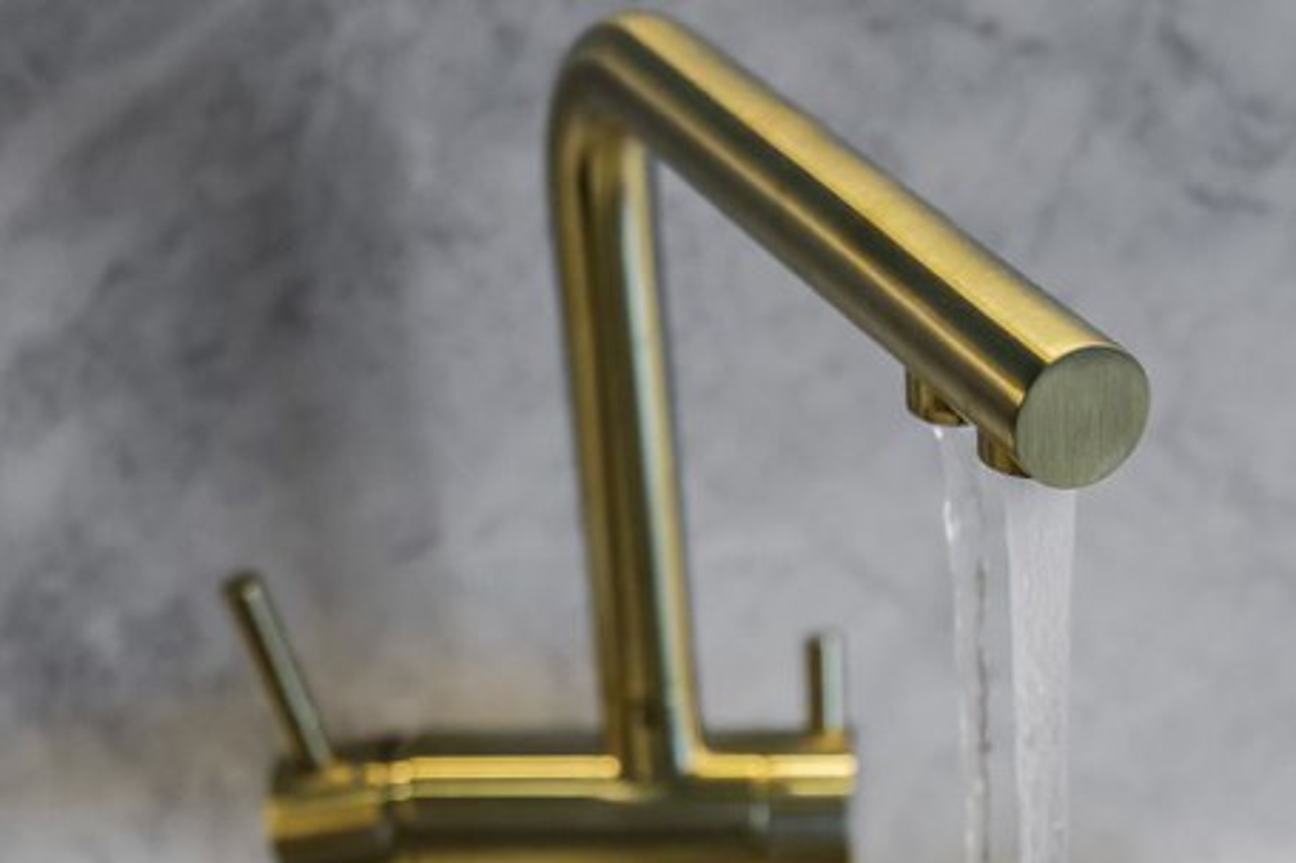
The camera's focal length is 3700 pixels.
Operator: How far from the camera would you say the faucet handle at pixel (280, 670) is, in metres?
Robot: 1.065 m
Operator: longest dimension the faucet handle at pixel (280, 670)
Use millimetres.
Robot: 60 mm
